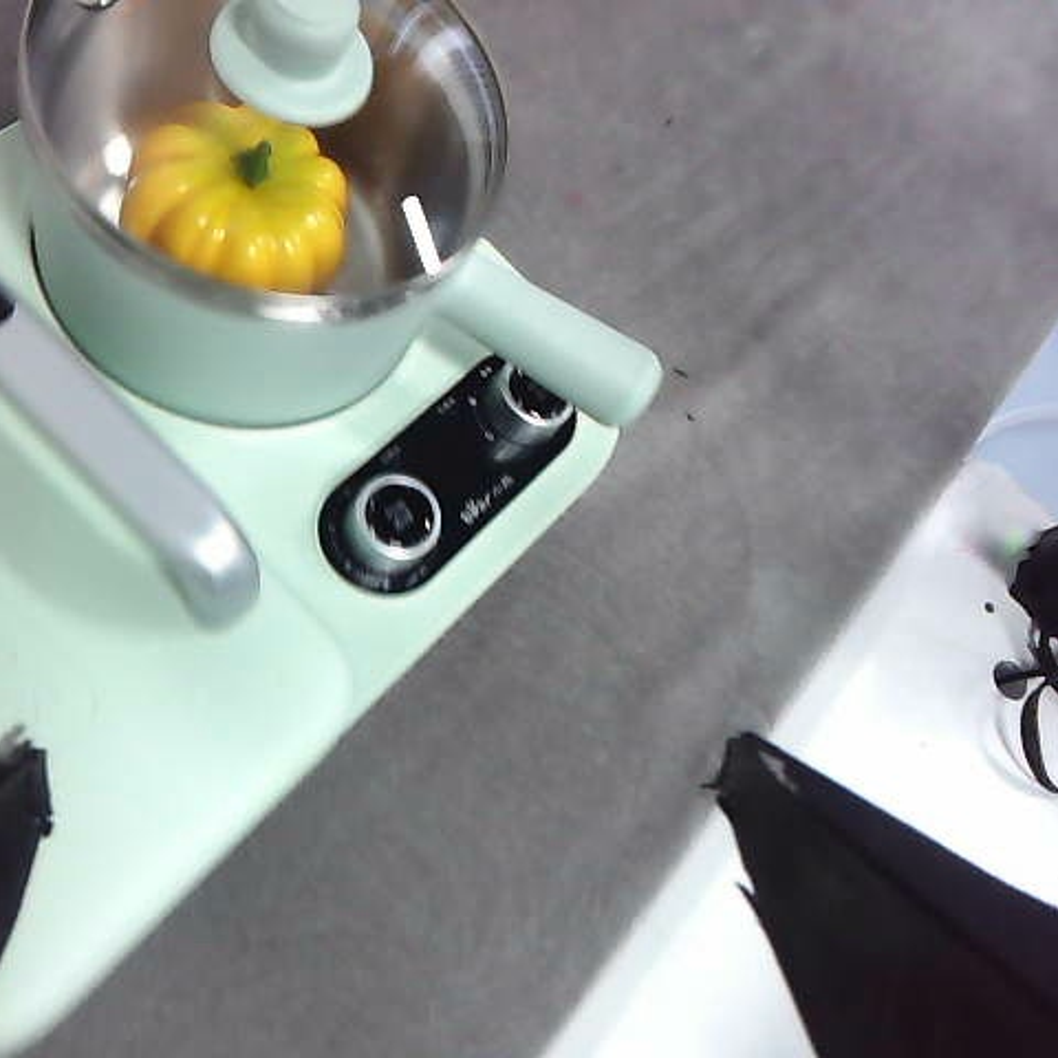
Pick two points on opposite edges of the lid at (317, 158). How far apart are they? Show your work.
Actual size ≈ 14.6 cm
Opposite edges: (47, 158), (503, 158)
Apparent size = 503 - 47 = 456 px
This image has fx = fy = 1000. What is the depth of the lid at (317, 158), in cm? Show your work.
Distance = focal length * actual size / apparent size = 1000 * 14.6 / 456 = 32.0 cm
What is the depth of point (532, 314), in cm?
35.4
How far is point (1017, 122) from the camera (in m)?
0.659
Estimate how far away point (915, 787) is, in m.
0.466
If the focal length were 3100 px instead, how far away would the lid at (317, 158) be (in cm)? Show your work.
Distance = focal length * actual size / apparent size = 3100 * 14.6 / 456 = 99.3 cm
